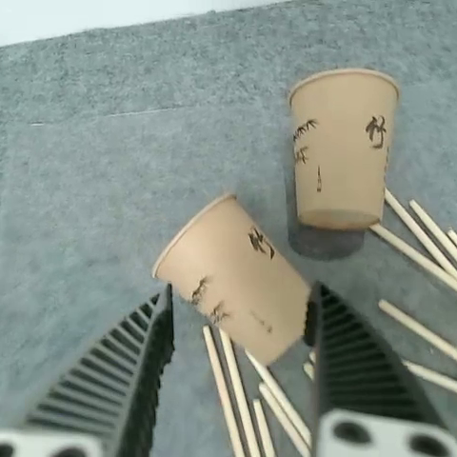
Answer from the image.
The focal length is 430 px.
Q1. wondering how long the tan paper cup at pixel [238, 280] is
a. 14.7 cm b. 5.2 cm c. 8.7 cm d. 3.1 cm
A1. c

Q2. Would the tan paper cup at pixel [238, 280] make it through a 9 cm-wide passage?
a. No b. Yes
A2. b

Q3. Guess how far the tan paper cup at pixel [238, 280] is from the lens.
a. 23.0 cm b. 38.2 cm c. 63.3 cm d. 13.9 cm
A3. a

